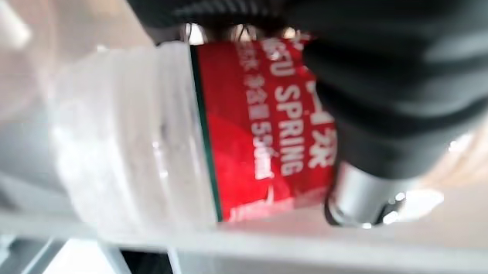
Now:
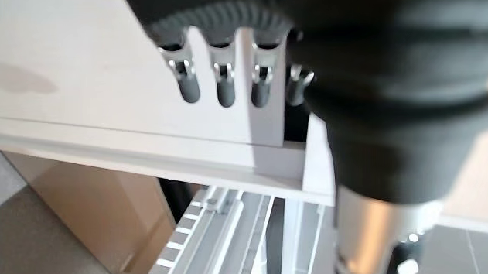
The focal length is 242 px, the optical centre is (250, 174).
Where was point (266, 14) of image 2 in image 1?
on the gripper
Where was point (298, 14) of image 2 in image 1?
on the gripper
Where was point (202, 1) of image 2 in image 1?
on the gripper
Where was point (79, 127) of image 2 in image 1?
out of view
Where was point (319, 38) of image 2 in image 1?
on the gripper
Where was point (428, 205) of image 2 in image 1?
on the gripper
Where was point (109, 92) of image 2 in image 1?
out of view
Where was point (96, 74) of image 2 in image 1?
out of view
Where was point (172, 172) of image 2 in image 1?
out of view
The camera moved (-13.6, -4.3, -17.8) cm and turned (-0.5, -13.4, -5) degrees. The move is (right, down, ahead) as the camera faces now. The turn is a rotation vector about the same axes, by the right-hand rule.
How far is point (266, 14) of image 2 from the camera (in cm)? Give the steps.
In image 1: it moves with the camera, so can't triangulate
Estimated depth ≈ 6.6 cm
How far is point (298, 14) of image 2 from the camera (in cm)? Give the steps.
In image 1: it moves with the camera, so can't triangulate
Estimated depth ≈ 5.6 cm
